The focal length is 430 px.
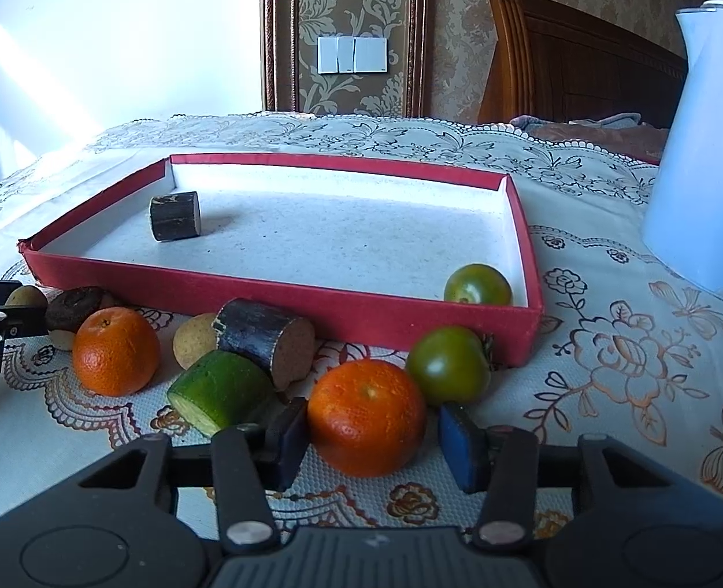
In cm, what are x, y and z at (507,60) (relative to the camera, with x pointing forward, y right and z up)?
(101.3, 39.6, 64.4)

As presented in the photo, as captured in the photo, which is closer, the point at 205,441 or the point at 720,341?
the point at 205,441

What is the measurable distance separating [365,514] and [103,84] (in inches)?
39.82

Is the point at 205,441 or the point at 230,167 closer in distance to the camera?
the point at 205,441

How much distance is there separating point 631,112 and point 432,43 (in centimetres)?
89.1

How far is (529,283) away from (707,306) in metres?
0.16

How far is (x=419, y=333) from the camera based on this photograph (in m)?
0.19

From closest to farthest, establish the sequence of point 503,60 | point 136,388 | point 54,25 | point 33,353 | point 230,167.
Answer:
point 136,388 → point 33,353 → point 230,167 → point 54,25 → point 503,60

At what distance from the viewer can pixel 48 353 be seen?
0.643 feet

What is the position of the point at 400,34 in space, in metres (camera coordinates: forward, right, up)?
(0.922, 0.092, 0.639)

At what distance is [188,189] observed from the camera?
1.265 ft

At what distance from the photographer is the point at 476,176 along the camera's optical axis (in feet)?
1.08

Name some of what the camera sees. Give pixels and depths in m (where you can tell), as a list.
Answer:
- dark cut cylinder (176, 216): 0.283 m
- lace tablecloth (649, 355)
- green tomato (477, 284): 0.200 m
- red tray (296, 309)

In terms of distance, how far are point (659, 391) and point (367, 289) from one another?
169mm

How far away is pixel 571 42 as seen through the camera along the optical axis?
42.52 inches

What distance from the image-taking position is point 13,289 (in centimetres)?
20.3

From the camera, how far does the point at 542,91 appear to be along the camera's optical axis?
108.0 centimetres

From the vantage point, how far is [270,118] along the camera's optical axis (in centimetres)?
65.3
